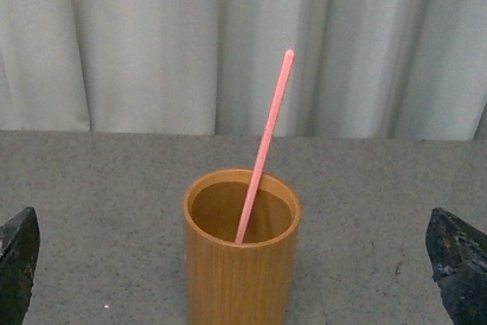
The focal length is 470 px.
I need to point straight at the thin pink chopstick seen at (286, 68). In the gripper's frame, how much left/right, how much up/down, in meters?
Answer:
The gripper should go 0.064 m to the right and 0.074 m down.
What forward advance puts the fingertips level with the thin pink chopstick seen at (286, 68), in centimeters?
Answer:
Something like 24.0 cm.
